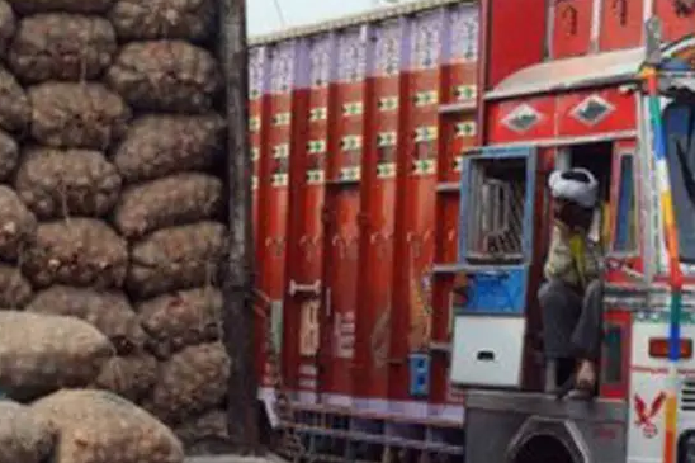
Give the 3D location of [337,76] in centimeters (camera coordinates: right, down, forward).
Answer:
(-5, -89, 1219)

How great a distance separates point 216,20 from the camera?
24.6 feet

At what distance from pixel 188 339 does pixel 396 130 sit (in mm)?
4153

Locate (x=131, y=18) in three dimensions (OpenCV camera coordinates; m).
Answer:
(-0.75, -0.74, 7.37)

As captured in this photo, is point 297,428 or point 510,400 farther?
point 297,428

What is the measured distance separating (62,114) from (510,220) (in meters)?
3.02

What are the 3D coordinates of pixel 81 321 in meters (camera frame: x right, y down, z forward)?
(-0.87, 0.29, 6.91)

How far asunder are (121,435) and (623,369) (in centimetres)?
287

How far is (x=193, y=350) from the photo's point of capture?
24.1ft

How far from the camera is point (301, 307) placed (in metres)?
12.4

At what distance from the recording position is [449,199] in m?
10.8

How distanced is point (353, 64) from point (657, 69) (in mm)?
3562

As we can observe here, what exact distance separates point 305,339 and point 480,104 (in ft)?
8.37

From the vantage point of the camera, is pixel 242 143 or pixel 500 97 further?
pixel 500 97

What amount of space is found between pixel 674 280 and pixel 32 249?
2.69 metres

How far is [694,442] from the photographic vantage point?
850 centimetres

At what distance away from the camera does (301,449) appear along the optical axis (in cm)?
790

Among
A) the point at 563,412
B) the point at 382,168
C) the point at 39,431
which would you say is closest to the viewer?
the point at 39,431

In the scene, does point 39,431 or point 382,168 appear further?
point 382,168

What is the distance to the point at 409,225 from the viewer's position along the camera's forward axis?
11.1 metres

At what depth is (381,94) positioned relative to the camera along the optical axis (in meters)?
11.6

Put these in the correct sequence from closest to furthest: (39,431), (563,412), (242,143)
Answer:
1. (39,431)
2. (242,143)
3. (563,412)

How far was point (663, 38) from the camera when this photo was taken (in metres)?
9.30
